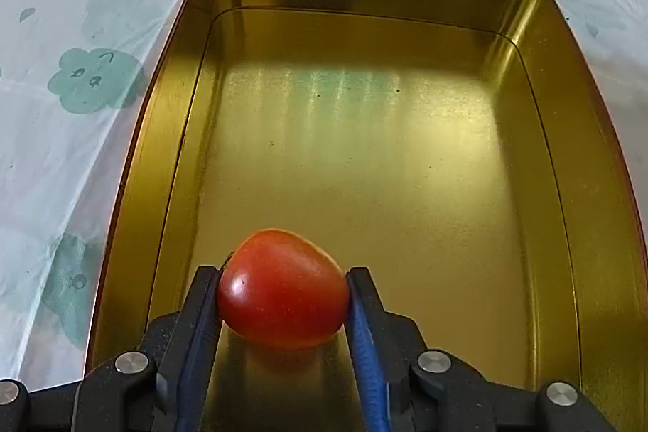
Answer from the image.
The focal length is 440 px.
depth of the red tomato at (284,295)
4.2 in.
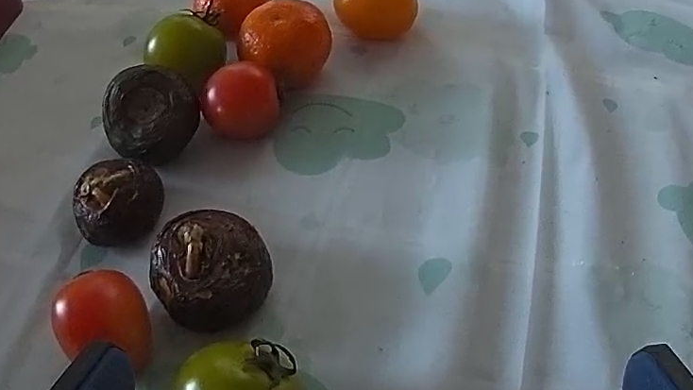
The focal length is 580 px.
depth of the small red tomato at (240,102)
8.6 in.
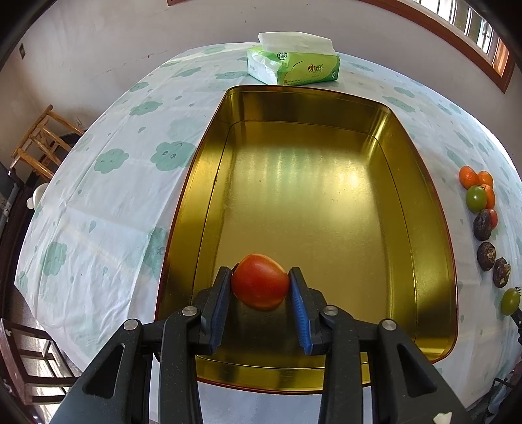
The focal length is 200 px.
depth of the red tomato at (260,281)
4.3 in.
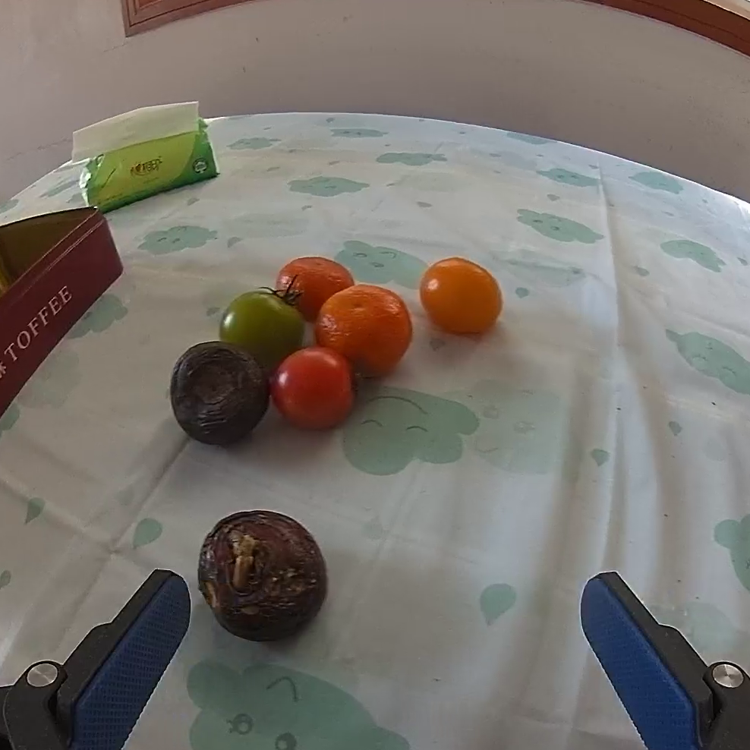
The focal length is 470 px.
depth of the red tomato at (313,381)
6.7 in.
